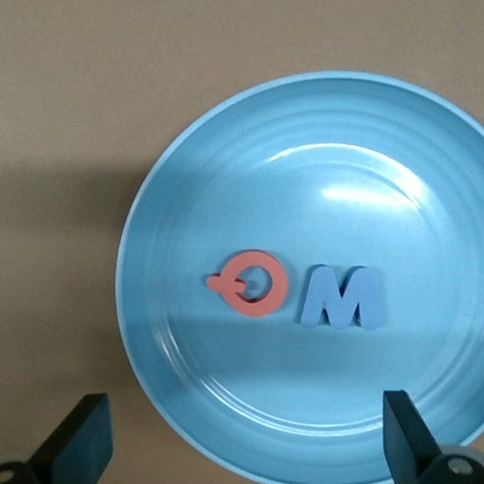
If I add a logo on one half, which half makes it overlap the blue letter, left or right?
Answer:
right
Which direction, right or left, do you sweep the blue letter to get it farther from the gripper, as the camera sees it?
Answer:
right
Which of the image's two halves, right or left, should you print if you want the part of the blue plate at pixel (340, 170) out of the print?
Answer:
left
